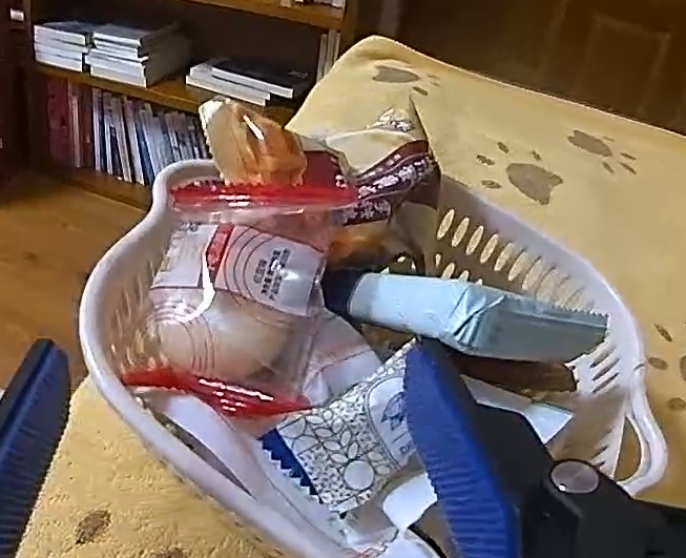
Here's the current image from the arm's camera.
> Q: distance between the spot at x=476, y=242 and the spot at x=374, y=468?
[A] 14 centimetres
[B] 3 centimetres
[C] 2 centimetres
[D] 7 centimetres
A
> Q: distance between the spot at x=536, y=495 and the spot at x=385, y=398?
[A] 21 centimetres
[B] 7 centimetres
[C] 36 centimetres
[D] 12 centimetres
B
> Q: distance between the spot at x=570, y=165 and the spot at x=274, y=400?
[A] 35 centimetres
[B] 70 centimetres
A
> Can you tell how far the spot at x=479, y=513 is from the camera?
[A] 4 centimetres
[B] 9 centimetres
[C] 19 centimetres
B
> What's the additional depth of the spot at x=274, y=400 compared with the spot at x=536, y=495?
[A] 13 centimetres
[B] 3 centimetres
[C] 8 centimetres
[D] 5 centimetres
C
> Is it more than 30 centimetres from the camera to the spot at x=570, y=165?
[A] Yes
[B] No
A
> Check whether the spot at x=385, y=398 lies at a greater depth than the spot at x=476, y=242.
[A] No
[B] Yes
A
